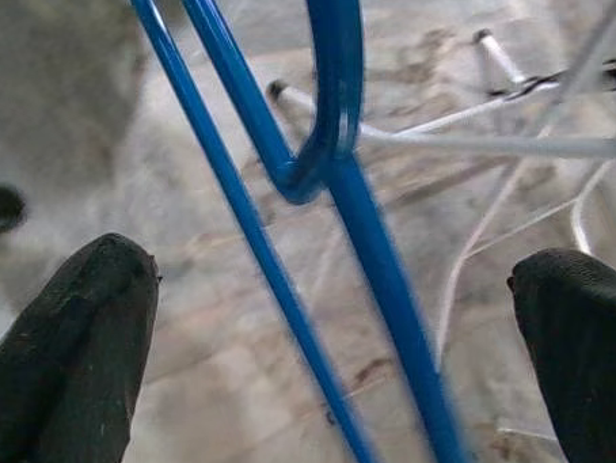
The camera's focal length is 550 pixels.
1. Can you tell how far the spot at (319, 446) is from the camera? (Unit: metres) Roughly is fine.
0.84 m.
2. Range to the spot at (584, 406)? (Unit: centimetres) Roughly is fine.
8 cm.
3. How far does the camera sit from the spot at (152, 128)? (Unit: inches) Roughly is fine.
34 in.
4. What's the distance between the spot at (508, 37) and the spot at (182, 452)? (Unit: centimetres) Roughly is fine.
107 cm.
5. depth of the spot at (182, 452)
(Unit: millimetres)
765 mm.
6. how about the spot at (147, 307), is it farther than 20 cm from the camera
No.
